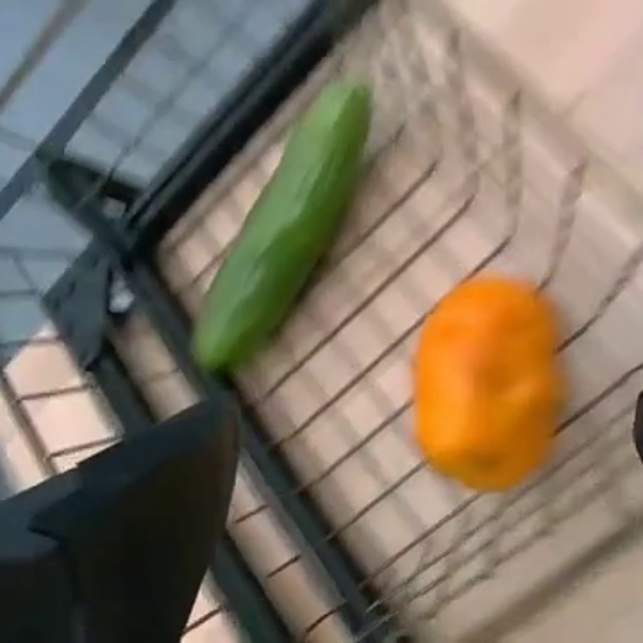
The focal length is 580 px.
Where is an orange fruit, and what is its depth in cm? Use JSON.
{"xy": [488, 365], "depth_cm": 23.1}
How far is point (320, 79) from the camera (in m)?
0.331
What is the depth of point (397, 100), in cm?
31.5
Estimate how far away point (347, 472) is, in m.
0.310
